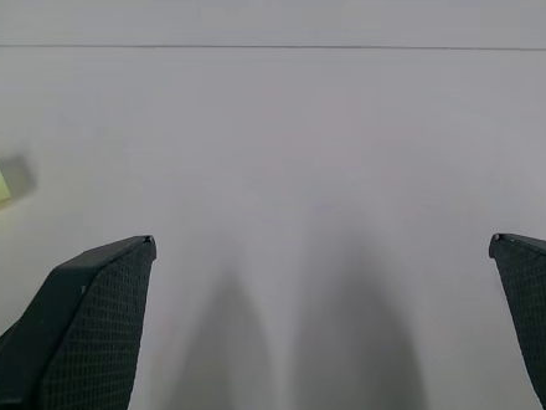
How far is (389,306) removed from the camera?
5.32 inches

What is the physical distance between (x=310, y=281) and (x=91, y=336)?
3.22 inches

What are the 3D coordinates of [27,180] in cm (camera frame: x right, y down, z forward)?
(-8.5, -0.8, 17.0)

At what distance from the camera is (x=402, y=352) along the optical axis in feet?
0.41

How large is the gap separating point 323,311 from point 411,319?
0.079ft

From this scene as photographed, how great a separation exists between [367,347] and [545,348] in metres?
0.05

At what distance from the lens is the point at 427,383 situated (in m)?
0.12

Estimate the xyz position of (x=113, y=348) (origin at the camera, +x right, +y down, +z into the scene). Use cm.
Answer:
(-2.5, 2.3, 7.7)

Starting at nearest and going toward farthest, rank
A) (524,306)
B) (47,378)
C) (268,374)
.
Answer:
(47,378)
(524,306)
(268,374)

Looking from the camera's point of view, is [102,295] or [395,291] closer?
[102,295]

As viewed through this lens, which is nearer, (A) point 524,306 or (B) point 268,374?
(A) point 524,306

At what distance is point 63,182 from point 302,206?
0.08 metres

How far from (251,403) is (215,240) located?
0.177 feet

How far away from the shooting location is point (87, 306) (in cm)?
6.8

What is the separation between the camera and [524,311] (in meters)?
0.09

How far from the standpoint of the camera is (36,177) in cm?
17.1

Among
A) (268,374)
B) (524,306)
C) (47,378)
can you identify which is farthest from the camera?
(268,374)

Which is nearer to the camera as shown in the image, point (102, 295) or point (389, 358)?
point (102, 295)

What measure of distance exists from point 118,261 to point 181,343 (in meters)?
0.05

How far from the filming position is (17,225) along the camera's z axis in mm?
154

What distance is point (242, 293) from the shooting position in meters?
0.14

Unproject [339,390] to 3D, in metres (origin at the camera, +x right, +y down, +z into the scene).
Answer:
(0.016, 0.046, 0.118)

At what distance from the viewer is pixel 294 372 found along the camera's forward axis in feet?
0.40
